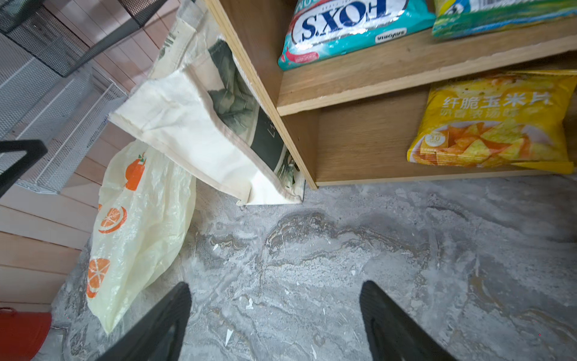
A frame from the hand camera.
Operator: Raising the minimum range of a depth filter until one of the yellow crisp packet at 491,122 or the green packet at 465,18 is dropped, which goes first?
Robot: the green packet
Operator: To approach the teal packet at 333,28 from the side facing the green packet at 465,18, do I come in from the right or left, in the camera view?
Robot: right
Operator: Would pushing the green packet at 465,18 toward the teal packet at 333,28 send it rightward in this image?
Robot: no
